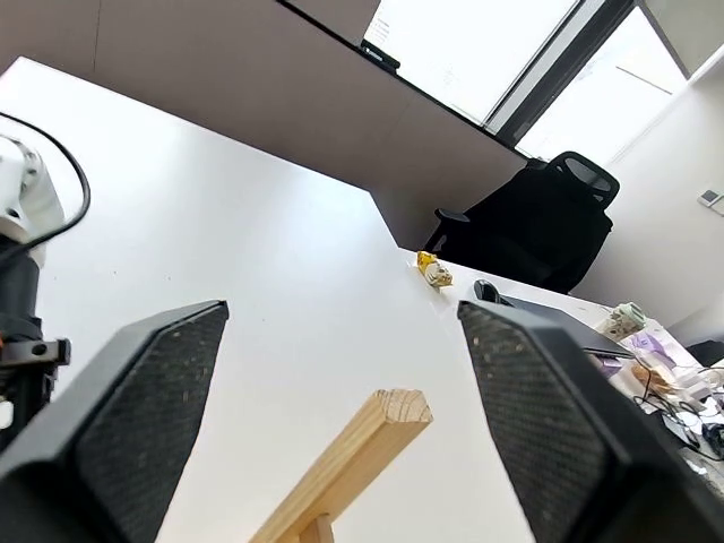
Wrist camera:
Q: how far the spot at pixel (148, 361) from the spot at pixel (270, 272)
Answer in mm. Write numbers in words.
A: four hundred seventy-nine millimetres
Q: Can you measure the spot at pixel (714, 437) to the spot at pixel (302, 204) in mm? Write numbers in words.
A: one thousand one hundred thirty-seven millimetres
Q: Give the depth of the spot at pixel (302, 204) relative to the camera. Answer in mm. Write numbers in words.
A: seven hundred nineteen millimetres
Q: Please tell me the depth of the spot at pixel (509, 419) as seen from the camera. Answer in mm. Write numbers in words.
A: seventy-six millimetres
